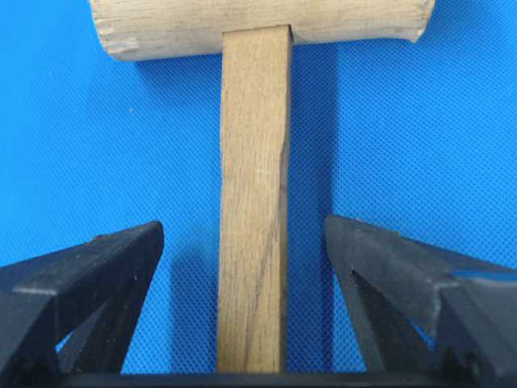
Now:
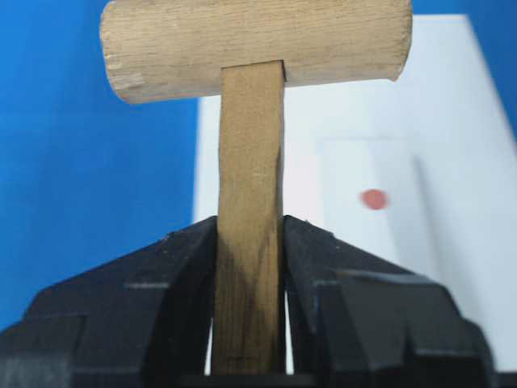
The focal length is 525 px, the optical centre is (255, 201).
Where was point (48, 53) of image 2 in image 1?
out of view
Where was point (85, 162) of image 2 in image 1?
out of view
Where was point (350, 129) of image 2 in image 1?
out of view
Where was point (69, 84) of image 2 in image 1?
out of view
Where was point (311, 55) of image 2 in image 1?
moved
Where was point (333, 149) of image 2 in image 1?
out of view
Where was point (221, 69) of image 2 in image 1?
moved
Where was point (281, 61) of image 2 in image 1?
moved
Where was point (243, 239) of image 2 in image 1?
moved
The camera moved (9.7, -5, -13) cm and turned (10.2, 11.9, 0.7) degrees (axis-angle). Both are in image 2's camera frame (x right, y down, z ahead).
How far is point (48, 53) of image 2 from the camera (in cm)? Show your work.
Match in image 1: out of view, so can't triangulate
Depth by eye ≈ 43.0 cm
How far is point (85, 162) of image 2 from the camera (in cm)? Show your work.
Match in image 1: out of view, so can't triangulate
Depth by eye ≈ 36.5 cm
